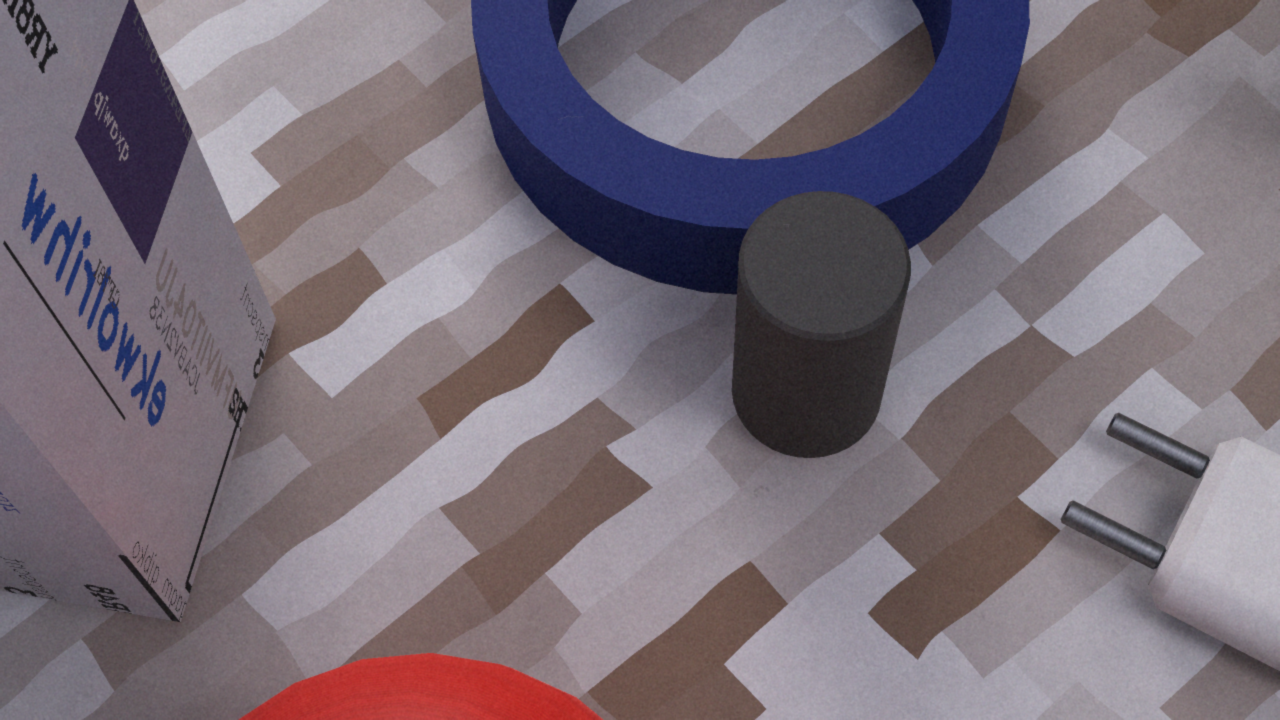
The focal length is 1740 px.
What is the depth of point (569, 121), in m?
0.315
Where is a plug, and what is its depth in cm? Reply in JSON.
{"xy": [1209, 540], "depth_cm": 28.6}
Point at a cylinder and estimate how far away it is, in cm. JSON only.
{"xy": [816, 321], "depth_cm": 27.0}
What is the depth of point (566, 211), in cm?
32.4
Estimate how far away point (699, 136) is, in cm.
34.2
